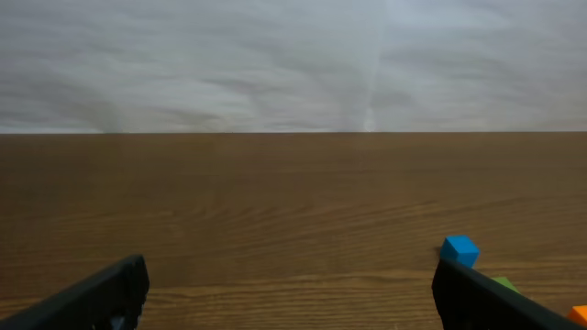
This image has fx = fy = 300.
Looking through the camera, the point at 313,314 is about 276 millimetres away.
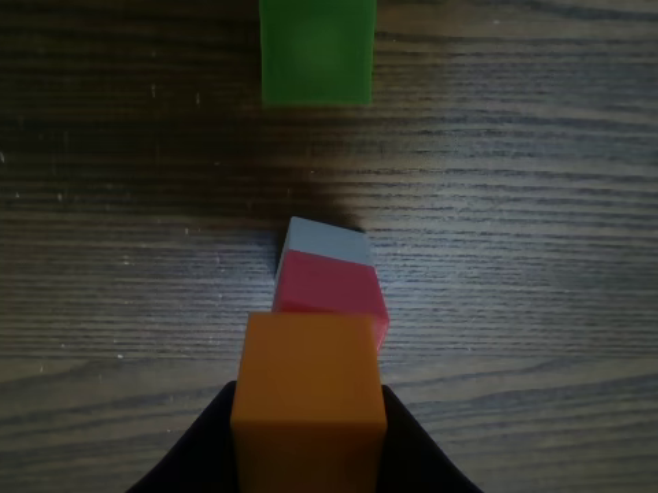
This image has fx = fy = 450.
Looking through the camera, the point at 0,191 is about 135 millimetres away.
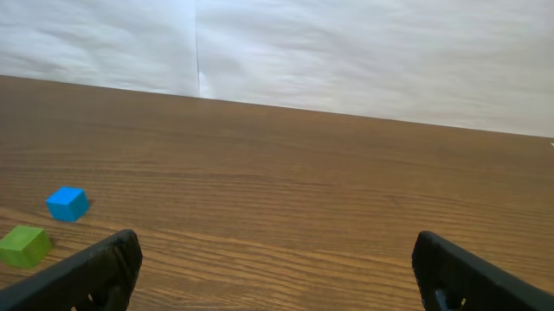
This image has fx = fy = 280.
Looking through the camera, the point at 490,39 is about 523 millimetres away.
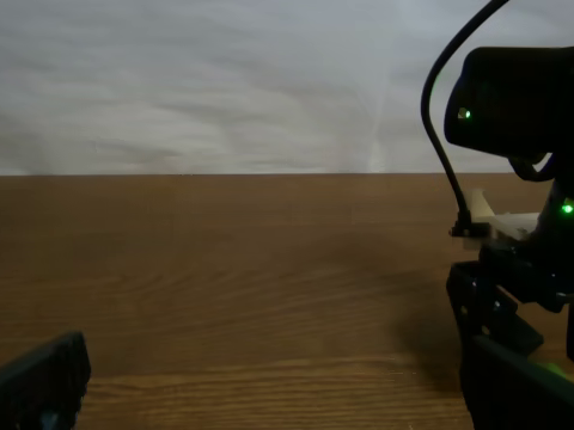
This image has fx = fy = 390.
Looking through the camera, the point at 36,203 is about 511 millimetres away.
